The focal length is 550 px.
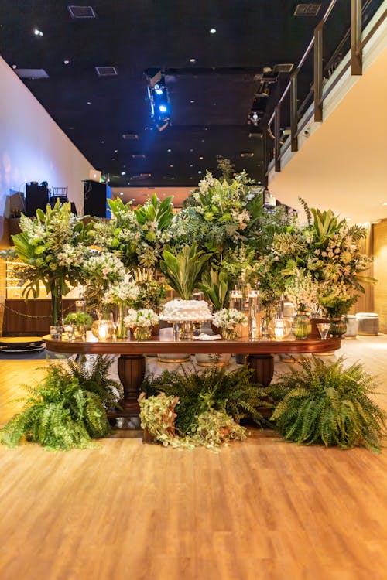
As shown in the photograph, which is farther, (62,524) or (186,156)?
(186,156)

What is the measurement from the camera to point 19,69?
10.2 metres

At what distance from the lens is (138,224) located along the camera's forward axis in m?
4.89

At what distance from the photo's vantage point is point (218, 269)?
16.3 ft

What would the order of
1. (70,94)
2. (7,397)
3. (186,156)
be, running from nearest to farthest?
(7,397) < (70,94) < (186,156)

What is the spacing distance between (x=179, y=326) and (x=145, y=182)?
52.7ft

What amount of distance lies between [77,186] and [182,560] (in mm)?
15555

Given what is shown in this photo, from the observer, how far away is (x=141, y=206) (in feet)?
16.5

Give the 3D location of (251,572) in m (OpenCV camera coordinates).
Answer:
(0.27, 1.29, 2.50)

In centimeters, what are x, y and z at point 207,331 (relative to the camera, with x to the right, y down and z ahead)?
(13, 39, 515)

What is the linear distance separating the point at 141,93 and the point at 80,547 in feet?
32.5

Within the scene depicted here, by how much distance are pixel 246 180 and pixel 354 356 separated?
19.5 feet

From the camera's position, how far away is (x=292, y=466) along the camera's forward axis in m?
3.88

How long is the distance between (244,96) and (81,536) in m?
9.96

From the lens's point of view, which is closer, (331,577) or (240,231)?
(331,577)

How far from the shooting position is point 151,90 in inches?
406

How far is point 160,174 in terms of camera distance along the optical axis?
61.3 ft

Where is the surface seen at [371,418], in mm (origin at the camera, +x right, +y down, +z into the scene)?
(1433, 1035, 4391)

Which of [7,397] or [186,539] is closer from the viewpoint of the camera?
[186,539]

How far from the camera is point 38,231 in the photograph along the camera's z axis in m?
4.70

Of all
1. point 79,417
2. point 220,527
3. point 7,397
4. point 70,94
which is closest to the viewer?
point 220,527

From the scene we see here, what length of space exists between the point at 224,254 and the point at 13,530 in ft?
9.52

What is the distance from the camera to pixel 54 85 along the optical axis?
432 inches
